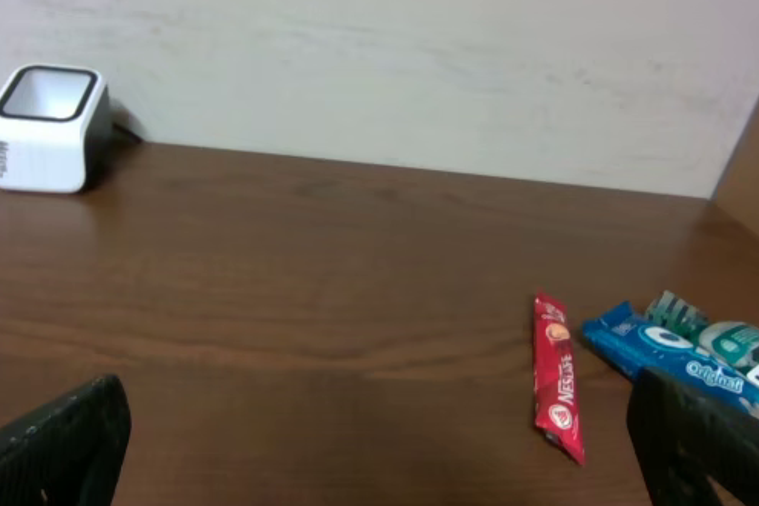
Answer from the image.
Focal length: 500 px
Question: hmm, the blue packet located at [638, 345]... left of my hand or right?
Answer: Right.

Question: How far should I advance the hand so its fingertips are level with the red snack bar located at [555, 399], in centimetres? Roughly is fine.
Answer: ~17 centimetres.

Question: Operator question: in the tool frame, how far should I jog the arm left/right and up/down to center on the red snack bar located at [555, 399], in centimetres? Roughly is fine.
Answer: Right by 12 centimetres, down by 16 centimetres.

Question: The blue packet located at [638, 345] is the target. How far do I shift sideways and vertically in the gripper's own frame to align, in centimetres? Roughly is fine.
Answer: Right by 19 centimetres, down by 15 centimetres.

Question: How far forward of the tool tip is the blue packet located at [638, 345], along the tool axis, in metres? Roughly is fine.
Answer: ~0.22 metres.

